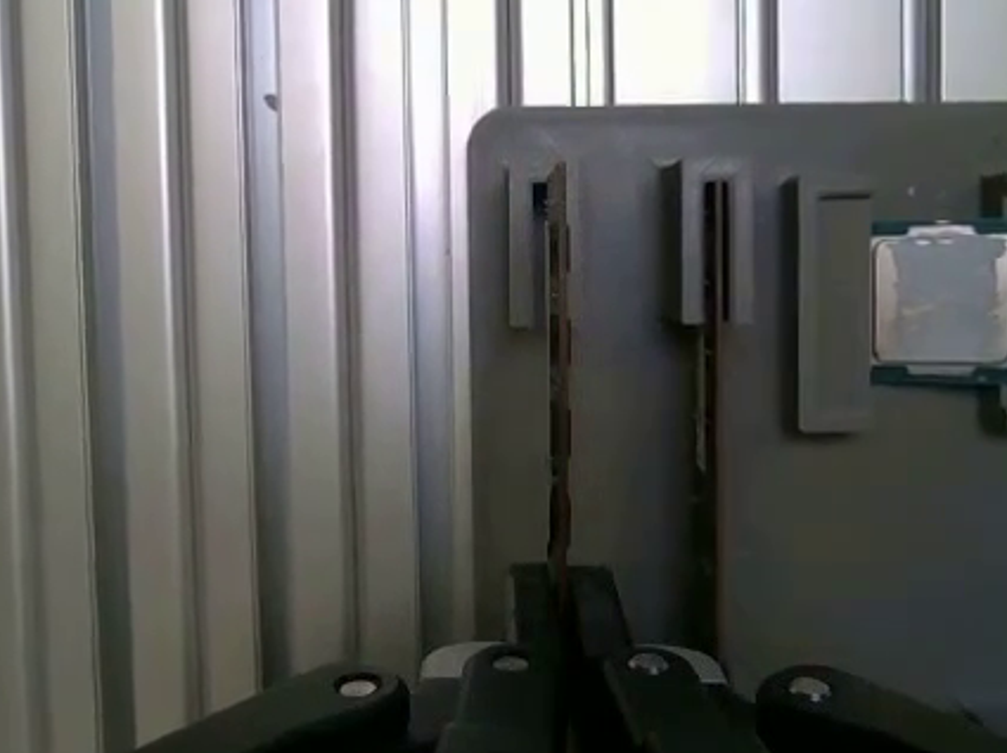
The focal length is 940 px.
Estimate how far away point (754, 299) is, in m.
0.216
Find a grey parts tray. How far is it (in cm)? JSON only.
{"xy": [946, 543], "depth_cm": 22.0}
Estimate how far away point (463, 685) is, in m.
0.113
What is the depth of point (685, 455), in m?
0.220
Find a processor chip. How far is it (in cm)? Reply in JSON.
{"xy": [951, 282], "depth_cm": 20.8}
